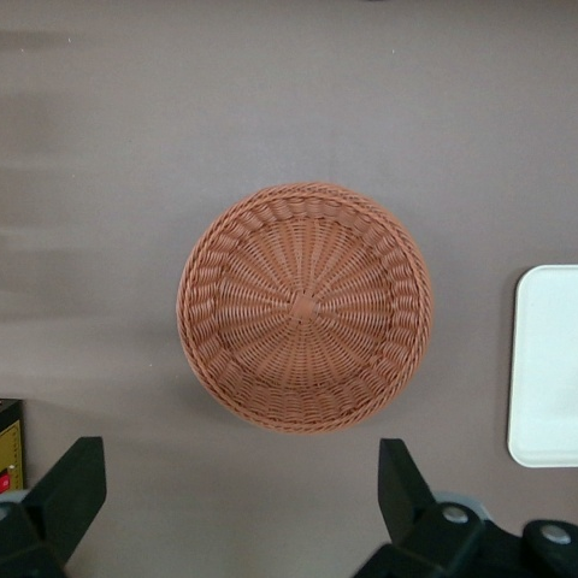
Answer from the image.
Determine whether the gripper is lined up with the basket at (304, 307) to a tolerance of 0.025 meters.
=> no
Looking down the gripper's axis, how far ahead of the tips is the basket at (304, 307) (m)?
=> 0.410 meters
